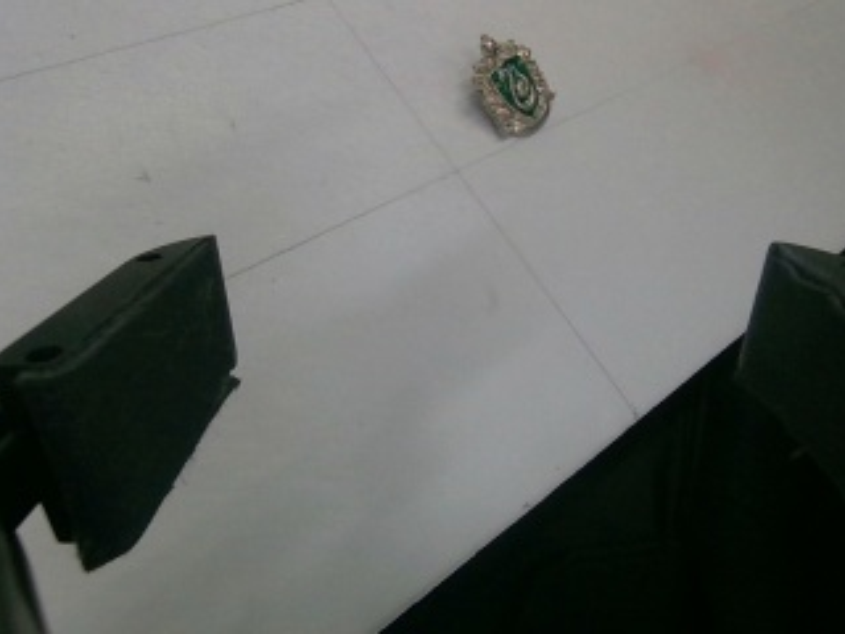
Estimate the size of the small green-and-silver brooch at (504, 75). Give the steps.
True span: about 3.8 cm
Opposite edges: (484, 38), (534, 128)
Span in pixels = sqrt((534 - 484)^2 + (128 - 38)^2) = 103 px
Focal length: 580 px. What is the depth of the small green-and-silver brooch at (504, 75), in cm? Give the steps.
Depth = focal length * true span / span in pixels = 580 * 3.8 / 103 = 21.4 cm
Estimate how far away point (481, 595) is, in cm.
15.9
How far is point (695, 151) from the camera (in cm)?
24.7
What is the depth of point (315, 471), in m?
0.159
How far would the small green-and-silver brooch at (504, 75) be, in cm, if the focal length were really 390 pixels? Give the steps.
Depth = focal length * true span / span in pixels = 390 * 3.8 / 103 = 14.4 cm
